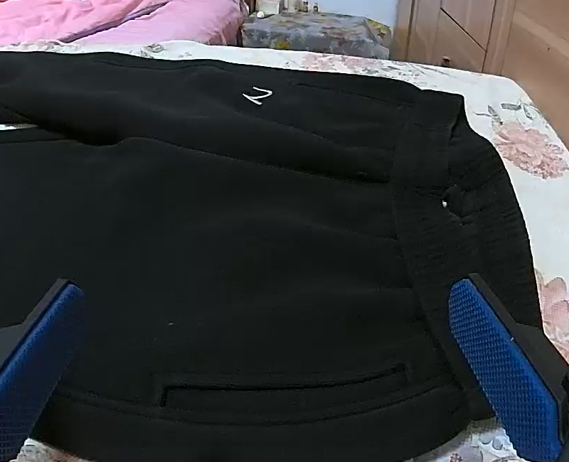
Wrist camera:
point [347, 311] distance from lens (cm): 24.6
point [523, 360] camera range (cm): 7.8
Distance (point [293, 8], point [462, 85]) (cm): 141.6
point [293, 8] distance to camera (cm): 170.0
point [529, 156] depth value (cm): 39.8
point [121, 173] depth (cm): 33.6
